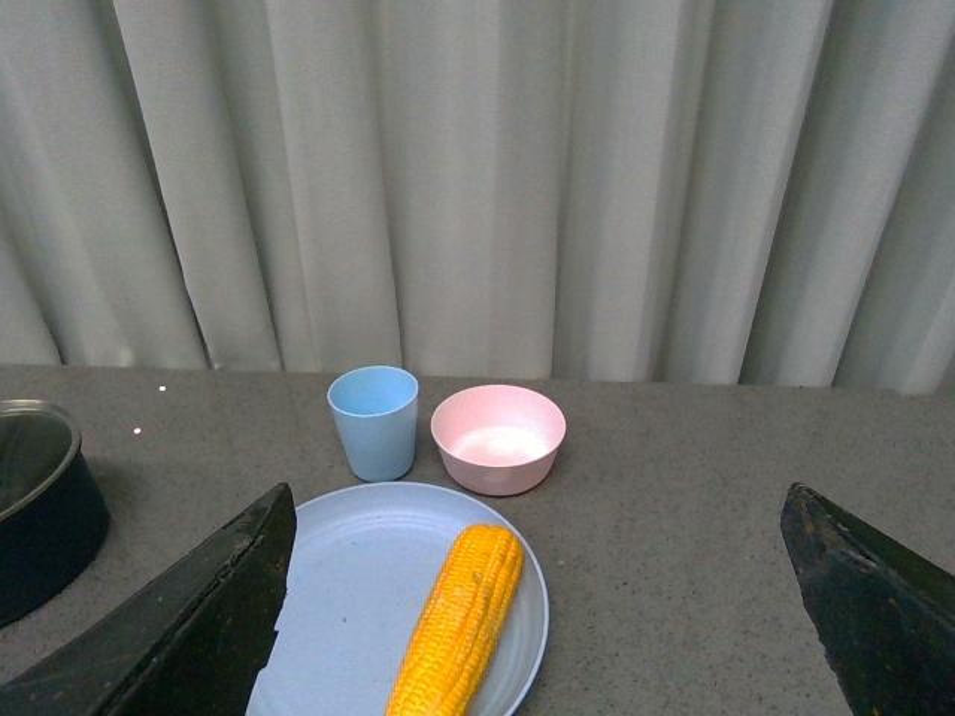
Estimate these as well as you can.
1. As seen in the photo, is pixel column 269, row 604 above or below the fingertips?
below
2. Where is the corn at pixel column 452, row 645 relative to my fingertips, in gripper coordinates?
2.3 centimetres left, then 24.2 centimetres down, then 13.9 centimetres forward
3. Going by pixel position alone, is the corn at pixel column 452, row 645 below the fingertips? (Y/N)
Y
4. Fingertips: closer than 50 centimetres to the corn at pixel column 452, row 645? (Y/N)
Y
